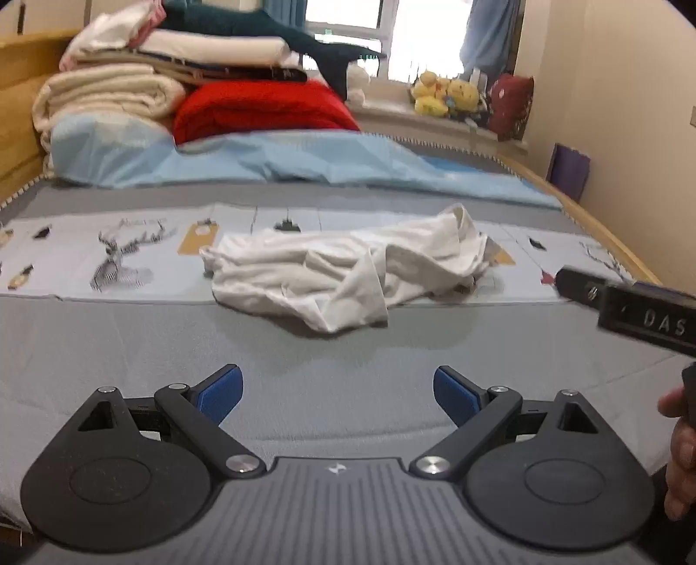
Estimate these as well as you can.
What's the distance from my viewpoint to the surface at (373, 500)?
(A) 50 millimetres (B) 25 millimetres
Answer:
(A) 50 millimetres
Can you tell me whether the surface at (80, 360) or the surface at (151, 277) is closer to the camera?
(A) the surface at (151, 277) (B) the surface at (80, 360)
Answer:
(B) the surface at (80, 360)
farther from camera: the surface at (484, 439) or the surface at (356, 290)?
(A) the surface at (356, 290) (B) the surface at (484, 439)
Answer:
(A) the surface at (356, 290)
